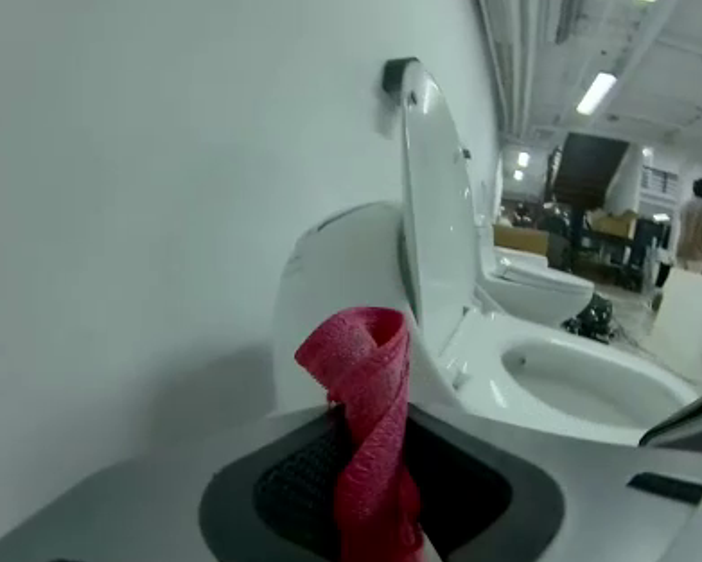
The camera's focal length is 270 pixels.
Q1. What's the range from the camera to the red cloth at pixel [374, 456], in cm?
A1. 8.2 cm

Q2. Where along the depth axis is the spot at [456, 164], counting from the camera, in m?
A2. 0.416 m

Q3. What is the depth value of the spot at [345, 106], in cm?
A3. 59.5 cm

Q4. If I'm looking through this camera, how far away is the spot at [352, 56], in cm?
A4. 57.1 cm

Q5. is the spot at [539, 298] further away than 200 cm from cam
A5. no

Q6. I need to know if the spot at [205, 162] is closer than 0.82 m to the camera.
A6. yes

